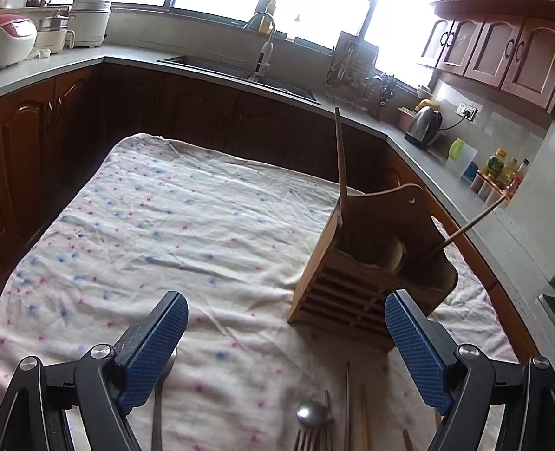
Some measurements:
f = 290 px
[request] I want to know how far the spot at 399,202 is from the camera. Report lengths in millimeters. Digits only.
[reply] 286
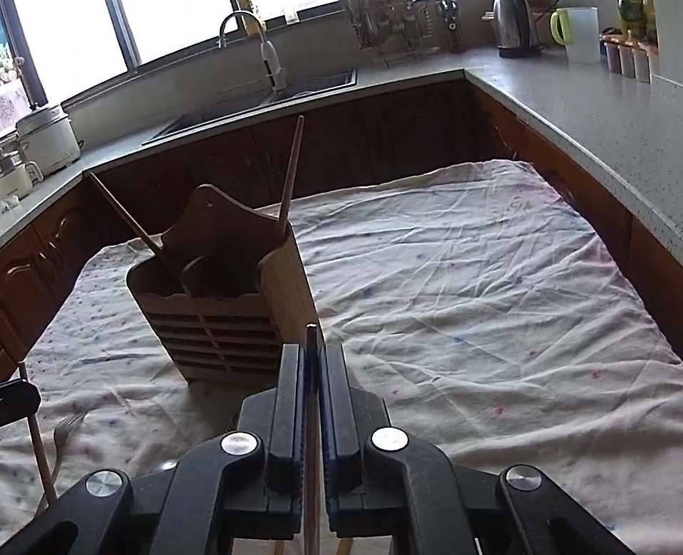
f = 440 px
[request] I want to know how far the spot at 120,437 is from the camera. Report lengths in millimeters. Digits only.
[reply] 382
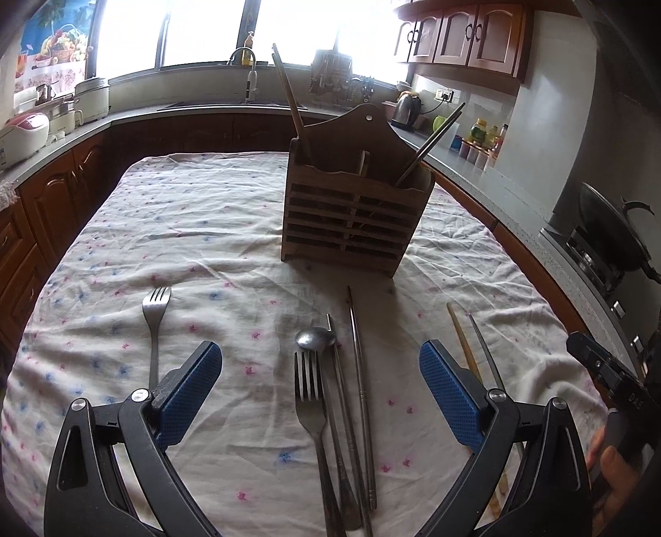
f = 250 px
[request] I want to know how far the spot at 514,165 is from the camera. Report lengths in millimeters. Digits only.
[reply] 695
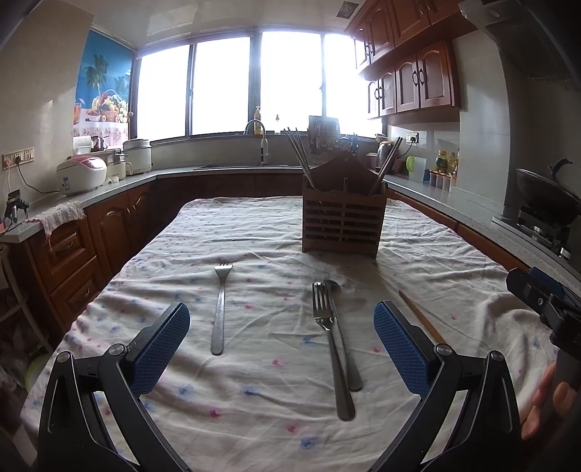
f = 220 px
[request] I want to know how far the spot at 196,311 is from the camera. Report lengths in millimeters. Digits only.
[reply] 253
